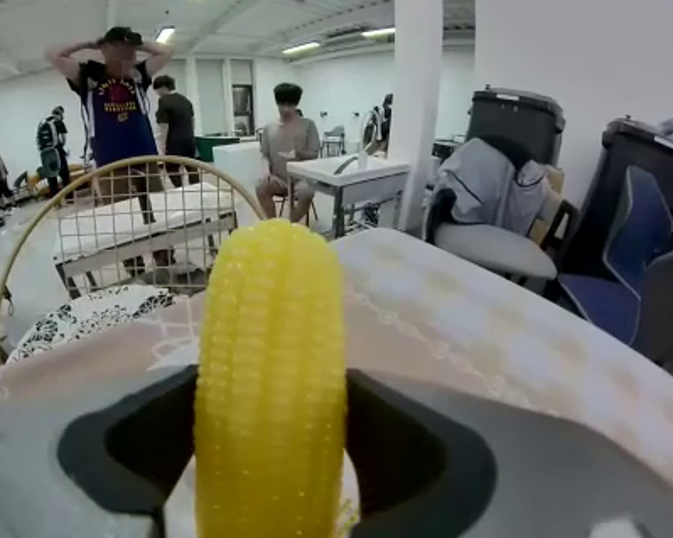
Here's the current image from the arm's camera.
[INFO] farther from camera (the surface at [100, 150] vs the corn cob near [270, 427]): the surface at [100, 150]
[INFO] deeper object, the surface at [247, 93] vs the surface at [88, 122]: the surface at [247, 93]
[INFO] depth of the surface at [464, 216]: 103.1 cm
